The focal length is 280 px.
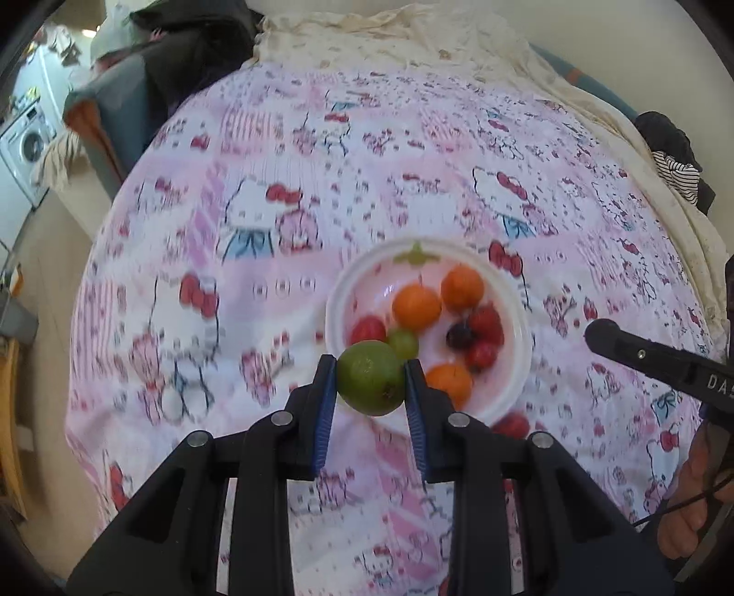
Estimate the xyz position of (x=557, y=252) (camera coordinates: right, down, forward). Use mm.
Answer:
(251, -56, 313)

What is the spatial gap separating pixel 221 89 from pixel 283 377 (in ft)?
1.572

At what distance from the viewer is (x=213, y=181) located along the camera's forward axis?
285 millimetres

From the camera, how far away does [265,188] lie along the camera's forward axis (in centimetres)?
30.9

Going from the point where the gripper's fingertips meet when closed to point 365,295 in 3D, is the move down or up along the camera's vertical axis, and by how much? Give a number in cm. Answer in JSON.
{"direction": "up", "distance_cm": 3.4}

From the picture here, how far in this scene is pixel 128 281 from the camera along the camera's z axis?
20.6cm

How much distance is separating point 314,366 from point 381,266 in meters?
0.117

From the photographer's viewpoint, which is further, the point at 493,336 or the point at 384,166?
the point at 384,166

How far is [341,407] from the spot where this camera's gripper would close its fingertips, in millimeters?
100

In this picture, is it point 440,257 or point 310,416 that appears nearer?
point 310,416

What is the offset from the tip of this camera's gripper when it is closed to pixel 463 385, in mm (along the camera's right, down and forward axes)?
(76, 39, 80)

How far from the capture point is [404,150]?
0.387m

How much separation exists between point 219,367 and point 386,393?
17.1 centimetres

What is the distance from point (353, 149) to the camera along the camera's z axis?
37.4 centimetres

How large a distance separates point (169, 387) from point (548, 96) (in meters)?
1.233

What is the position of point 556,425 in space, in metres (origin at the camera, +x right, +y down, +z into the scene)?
(0.190, 0.133, 0.217)

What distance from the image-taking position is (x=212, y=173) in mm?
290

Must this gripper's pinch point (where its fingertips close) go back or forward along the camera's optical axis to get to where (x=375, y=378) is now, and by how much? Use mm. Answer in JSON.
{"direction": "back", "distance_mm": 22}

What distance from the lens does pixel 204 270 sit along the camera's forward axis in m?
0.231

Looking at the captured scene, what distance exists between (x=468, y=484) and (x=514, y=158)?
516 millimetres

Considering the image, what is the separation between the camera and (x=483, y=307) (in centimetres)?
25.9

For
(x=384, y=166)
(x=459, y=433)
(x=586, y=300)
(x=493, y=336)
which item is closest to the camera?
(x=459, y=433)

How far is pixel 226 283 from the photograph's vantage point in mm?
234

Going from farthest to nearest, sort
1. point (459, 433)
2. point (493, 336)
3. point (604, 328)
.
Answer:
point (493, 336) → point (604, 328) → point (459, 433)

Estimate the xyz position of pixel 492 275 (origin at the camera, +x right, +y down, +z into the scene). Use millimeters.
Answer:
(133, -20, 282)

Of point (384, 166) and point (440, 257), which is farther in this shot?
point (384, 166)
